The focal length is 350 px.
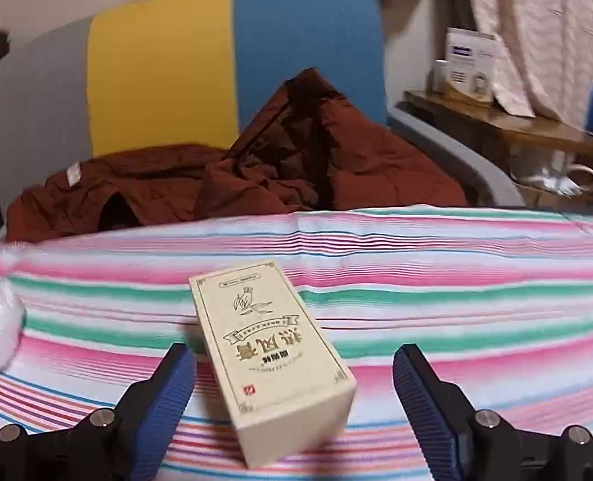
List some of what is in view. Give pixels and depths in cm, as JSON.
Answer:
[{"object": "striped tablecloth", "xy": [526, 312], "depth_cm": 21.4}, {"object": "cluttered wooden shelf", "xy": [555, 132], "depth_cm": 71.0}]

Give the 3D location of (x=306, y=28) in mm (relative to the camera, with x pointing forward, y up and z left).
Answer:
(715, 508, -25)

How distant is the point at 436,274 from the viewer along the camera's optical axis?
25.5 centimetres

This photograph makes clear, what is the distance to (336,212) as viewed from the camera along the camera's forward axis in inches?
13.34

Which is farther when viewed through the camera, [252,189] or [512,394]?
[252,189]

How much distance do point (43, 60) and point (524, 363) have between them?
1097 mm

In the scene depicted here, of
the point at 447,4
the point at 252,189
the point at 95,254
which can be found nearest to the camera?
the point at 95,254

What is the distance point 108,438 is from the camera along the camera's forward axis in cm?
6.3

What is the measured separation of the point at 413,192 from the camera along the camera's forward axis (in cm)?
53.8

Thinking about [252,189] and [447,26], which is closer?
[252,189]

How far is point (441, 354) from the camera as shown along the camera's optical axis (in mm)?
190

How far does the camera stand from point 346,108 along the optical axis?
58.9 centimetres

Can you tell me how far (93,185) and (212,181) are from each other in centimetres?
37.2

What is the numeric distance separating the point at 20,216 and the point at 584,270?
3.286 ft

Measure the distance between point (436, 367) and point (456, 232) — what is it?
0.164m

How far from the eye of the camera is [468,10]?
830 millimetres

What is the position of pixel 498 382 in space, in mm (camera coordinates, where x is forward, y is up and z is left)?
(168, -83, -122)

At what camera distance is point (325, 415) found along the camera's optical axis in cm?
12.8
